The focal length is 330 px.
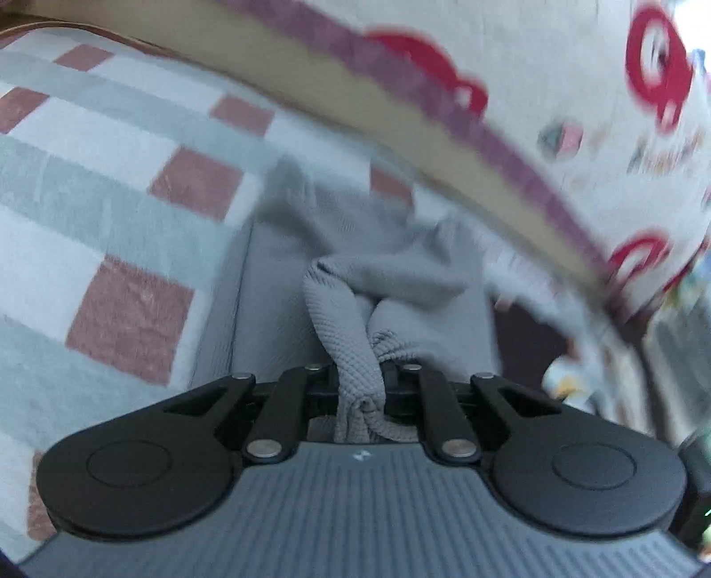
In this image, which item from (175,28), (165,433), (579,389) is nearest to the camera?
(165,433)

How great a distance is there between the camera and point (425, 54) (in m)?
0.350

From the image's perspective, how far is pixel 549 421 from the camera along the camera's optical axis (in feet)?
0.209

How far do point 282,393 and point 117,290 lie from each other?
17.9 centimetres

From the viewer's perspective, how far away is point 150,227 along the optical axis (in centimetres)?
22.3

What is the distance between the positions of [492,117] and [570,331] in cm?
44.7

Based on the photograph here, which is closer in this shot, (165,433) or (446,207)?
(165,433)

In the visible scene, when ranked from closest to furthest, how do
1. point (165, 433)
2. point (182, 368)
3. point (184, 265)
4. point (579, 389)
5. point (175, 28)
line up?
1. point (165, 433)
2. point (182, 368)
3. point (184, 265)
4. point (175, 28)
5. point (579, 389)

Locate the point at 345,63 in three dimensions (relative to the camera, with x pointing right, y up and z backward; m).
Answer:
(-0.017, 0.275, -0.365)

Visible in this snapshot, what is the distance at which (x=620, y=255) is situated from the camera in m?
0.593

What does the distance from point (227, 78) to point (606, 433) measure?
1.672 ft

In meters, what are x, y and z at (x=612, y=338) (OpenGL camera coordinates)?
(0.603, -0.145, -0.606)

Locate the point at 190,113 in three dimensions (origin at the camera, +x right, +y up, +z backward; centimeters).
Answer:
(-19.3, 18.8, -31.1)

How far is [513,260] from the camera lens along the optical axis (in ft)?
1.833

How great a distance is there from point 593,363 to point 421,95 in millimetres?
631

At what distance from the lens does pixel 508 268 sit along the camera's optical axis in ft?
1.737

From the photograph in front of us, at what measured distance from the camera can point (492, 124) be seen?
42.1cm

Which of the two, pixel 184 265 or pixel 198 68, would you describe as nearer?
pixel 184 265

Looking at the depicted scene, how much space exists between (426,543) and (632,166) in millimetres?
678

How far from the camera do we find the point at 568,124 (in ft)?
1.318

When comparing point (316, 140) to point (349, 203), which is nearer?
point (349, 203)

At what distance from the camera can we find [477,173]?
1.616ft

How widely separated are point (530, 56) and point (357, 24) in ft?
0.774
